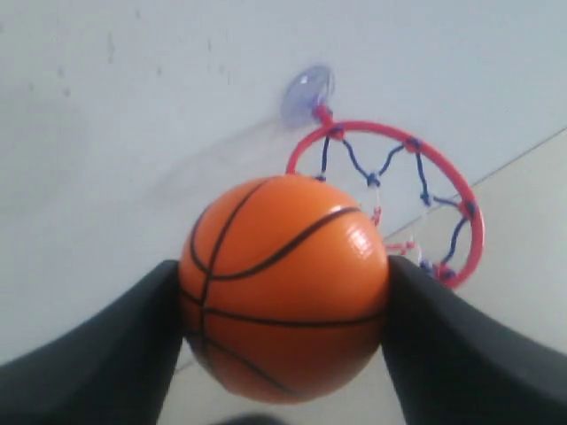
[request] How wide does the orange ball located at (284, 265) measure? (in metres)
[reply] 0.050 m.
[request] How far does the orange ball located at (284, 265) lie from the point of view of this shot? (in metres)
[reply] 0.096 m.
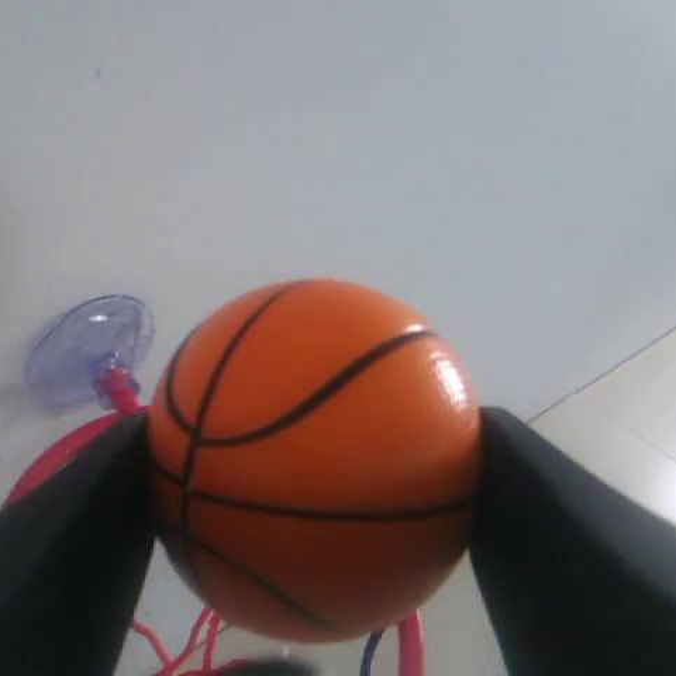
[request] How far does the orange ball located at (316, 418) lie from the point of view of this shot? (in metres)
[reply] 0.098 m.
